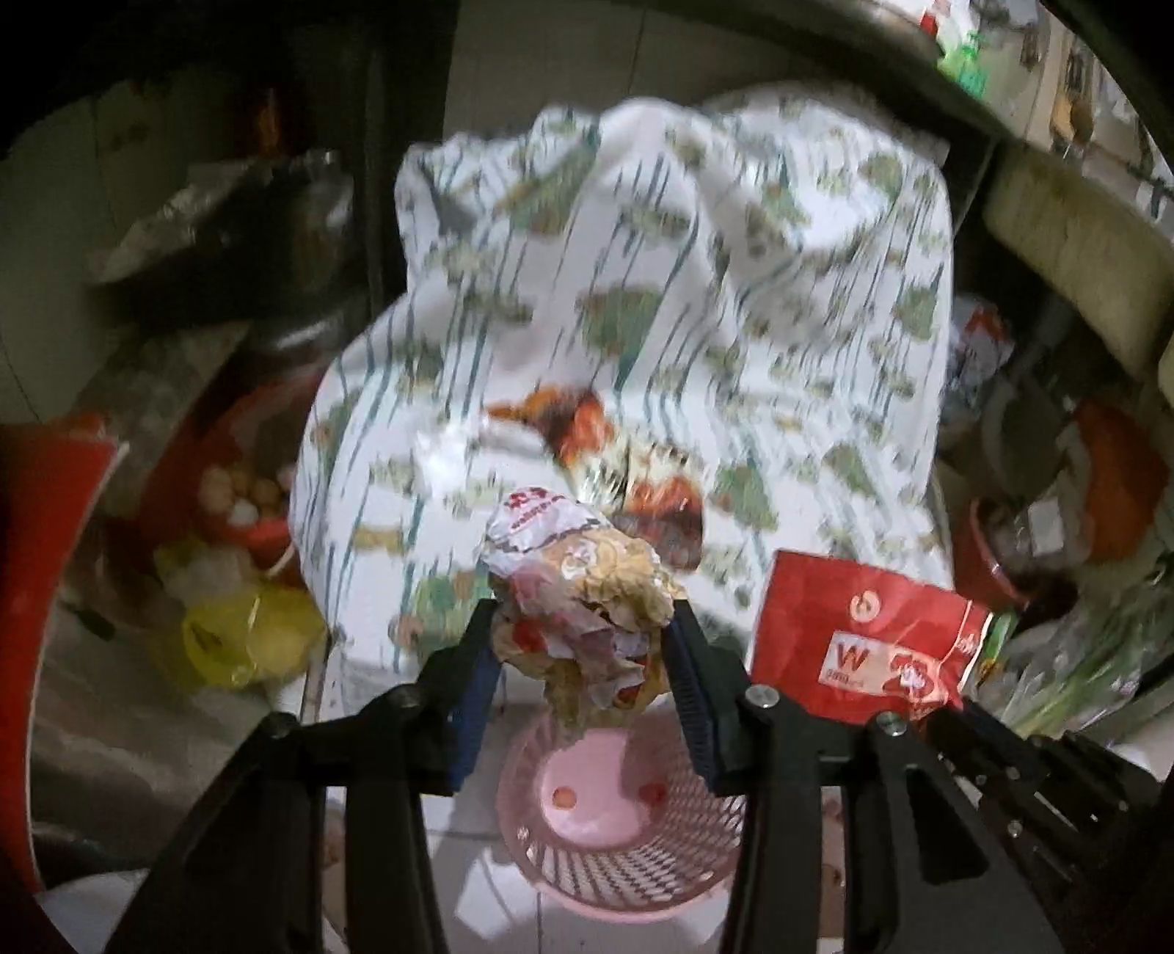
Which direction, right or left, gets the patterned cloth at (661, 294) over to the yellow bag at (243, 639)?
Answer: left
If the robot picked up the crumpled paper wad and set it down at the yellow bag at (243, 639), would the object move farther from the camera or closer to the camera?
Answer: farther
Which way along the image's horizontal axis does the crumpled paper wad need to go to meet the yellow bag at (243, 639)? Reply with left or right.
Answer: left
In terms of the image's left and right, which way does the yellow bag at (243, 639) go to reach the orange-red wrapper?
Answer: right
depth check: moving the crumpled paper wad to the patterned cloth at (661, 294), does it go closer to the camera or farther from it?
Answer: farther
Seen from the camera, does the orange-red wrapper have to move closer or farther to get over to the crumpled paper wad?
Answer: closer
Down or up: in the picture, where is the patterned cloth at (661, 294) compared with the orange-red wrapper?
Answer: up
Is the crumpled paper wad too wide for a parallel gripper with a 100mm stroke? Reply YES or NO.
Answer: NO
